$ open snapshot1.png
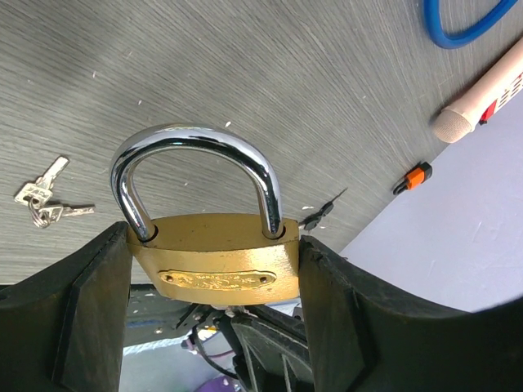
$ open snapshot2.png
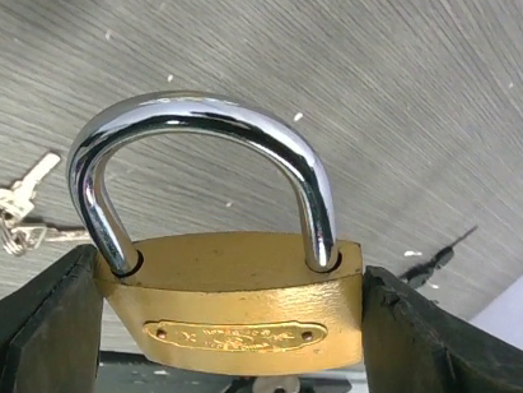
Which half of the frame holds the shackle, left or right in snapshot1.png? Left
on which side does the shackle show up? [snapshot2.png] Left
